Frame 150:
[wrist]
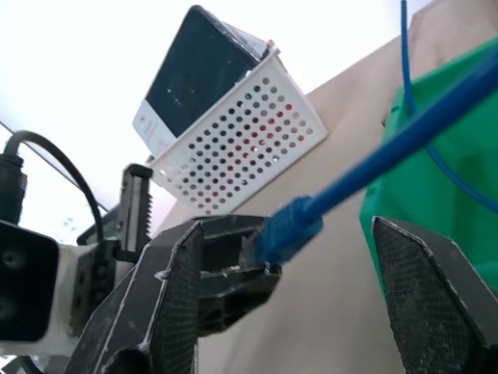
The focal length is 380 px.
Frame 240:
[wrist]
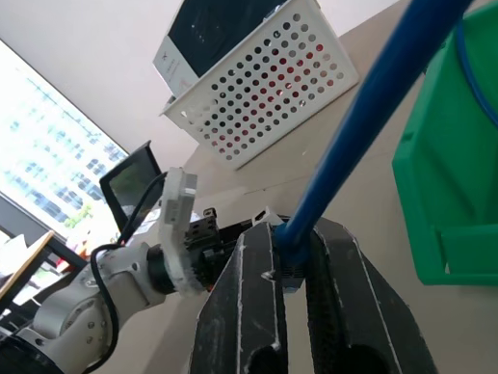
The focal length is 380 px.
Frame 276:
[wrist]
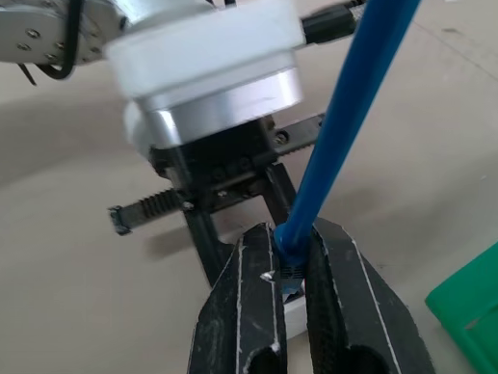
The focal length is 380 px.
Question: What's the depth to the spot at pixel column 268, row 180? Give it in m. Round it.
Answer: about 0.15 m

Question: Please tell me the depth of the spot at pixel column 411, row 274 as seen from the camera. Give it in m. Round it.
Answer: about 0.17 m

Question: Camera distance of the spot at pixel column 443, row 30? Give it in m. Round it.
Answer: about 0.30 m

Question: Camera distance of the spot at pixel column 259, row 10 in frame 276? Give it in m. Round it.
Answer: about 0.10 m

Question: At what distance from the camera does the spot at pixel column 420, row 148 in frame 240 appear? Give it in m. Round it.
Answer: about 0.18 m

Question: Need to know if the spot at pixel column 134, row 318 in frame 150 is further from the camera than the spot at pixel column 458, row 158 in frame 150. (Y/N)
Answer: N

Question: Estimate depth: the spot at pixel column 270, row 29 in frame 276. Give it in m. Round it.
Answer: about 0.10 m

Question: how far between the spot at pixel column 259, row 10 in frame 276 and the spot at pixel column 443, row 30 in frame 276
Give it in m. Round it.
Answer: about 0.26 m

